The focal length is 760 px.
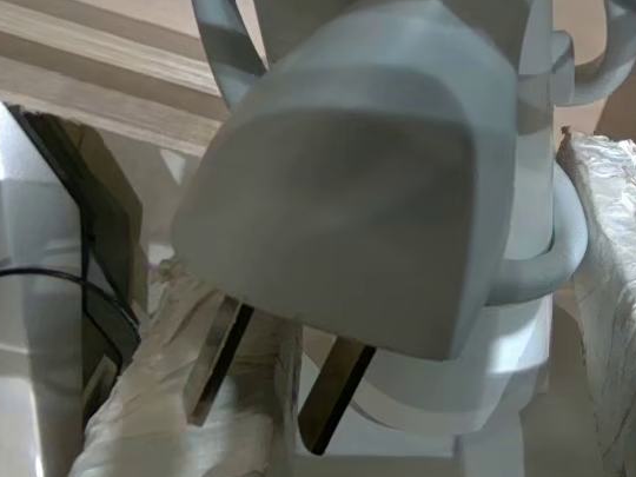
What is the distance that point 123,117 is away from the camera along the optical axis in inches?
15.51

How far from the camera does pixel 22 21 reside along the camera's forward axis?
471 mm

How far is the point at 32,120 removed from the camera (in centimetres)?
62.3

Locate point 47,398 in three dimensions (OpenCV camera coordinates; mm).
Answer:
(-237, 140, 695)

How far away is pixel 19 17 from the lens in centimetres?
47.9

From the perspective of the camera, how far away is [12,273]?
654 millimetres

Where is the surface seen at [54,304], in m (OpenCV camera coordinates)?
(-0.227, 0.056, 0.680)

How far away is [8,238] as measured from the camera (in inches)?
25.20

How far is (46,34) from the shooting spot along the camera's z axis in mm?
465

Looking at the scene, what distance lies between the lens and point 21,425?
27.19 inches

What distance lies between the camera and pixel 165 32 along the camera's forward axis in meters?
0.559

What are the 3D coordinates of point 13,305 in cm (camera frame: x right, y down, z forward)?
(-25.6, 5.5, 66.3)
